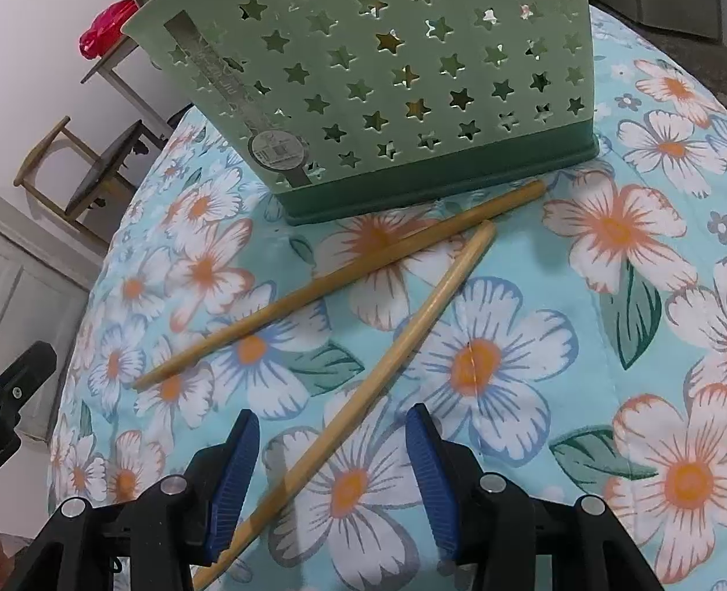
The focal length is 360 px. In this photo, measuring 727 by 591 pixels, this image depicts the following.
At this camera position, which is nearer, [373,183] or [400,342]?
[400,342]

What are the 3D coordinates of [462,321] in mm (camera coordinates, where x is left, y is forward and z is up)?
(-36, 128, -9)

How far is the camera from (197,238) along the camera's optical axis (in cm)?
20.8

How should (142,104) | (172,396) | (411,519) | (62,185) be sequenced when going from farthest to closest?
(62,185) > (142,104) > (172,396) > (411,519)

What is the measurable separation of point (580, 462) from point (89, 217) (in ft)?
5.630

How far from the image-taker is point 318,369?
0.455 ft

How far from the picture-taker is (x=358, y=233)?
0.539ft

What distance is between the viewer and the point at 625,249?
0.115m

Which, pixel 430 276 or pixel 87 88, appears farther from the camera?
pixel 87 88

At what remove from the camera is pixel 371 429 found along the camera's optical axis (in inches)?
4.69

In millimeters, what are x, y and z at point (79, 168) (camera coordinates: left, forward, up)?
(1244, 1161, 618)

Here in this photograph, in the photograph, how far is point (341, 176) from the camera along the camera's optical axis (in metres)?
0.165

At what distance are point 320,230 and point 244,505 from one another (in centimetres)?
13.0

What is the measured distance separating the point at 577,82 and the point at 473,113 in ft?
0.178

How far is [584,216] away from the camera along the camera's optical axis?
0.423 feet

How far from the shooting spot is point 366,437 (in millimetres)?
118

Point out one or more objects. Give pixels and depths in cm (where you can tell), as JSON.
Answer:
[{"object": "green utensil holder", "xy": [392, 78], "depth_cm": 12.0}, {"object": "floral tablecloth", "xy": [654, 305]}]

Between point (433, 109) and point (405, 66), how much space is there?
0.023 metres
